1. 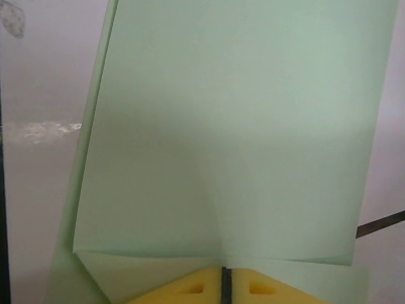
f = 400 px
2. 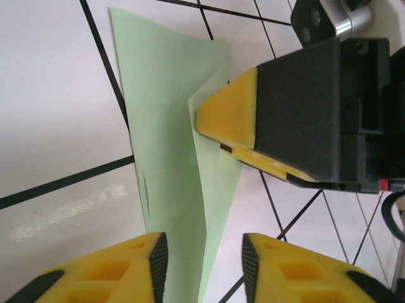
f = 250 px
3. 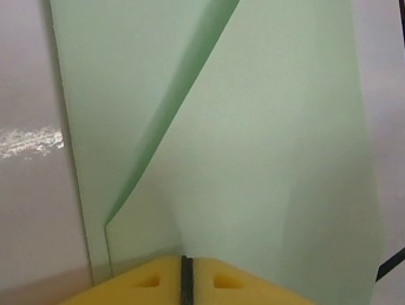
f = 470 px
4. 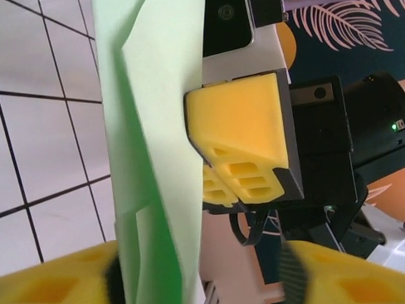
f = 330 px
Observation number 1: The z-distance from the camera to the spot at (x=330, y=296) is 12.4 cm.
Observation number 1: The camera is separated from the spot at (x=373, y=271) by 14.0 cm.
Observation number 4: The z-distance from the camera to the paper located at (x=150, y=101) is 8.2 cm.
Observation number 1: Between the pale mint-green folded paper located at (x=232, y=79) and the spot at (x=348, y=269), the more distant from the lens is the spot at (x=348, y=269).
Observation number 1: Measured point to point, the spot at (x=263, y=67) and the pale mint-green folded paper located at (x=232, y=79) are 1.0 cm apart.
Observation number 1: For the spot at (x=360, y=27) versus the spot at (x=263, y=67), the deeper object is the spot at (x=360, y=27).
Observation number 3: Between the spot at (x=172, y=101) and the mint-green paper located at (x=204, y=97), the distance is 0.9 cm.
